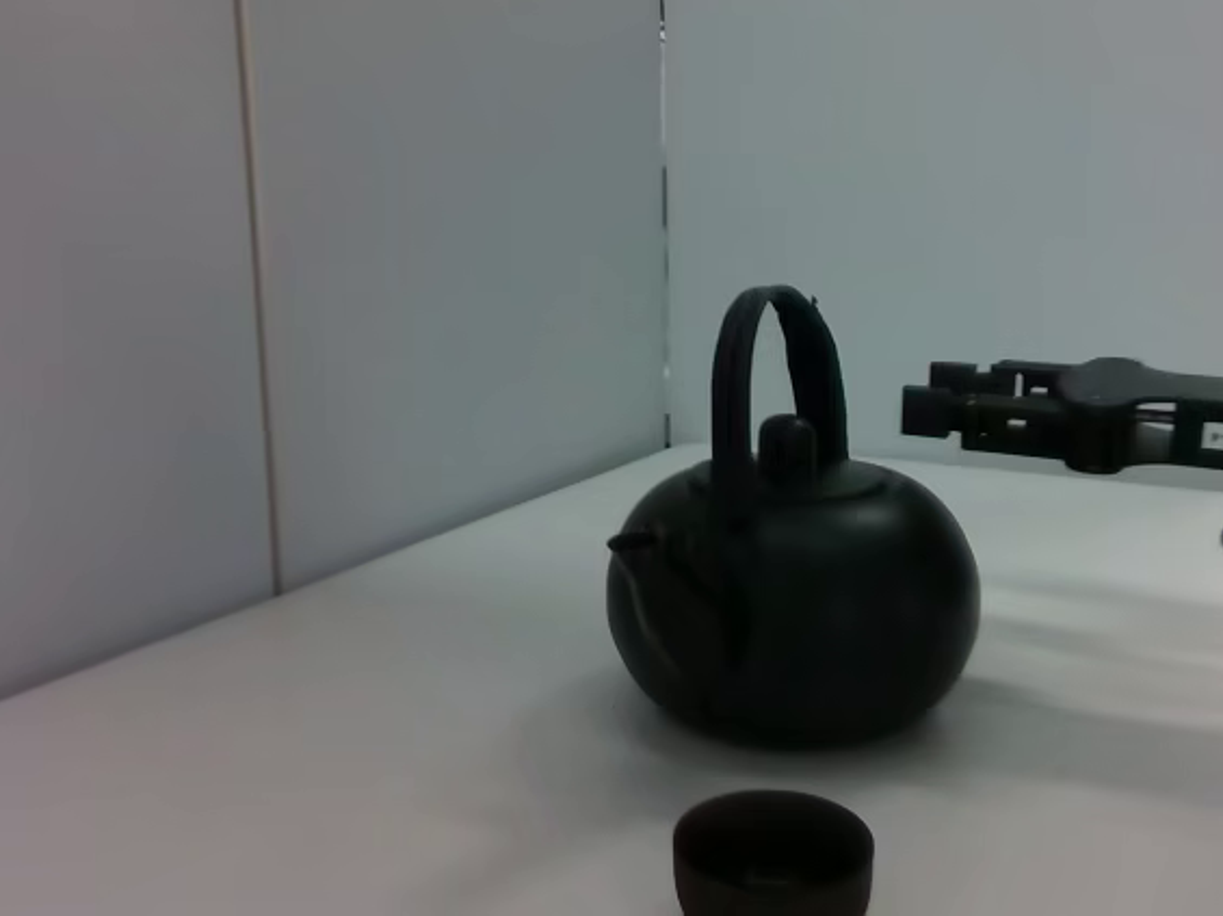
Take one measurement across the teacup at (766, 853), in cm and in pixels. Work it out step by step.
True size ≈ 5.0 cm
Opposite edges: (674, 853), (873, 853)
Size in pixels = 873 − 674 = 199 px
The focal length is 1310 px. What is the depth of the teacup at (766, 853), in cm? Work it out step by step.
Distance = focal length × true size / size in pixels = 1310 × 5.0 / 199 = 32.9 cm
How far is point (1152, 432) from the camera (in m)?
0.45
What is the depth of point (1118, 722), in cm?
47.4
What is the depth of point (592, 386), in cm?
88.4
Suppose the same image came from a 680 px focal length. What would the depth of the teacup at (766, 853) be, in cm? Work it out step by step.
Distance = focal length × true size / size in pixels = 680 × 5.0 / 199 = 17.1 cm
